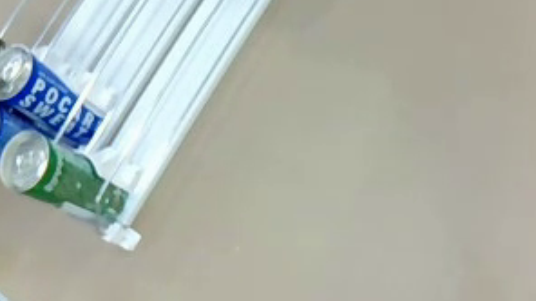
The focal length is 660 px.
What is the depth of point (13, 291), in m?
0.65
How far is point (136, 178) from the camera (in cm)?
63.1
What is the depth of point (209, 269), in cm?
59.0
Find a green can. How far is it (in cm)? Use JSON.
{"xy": [44, 171], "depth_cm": 50.8}
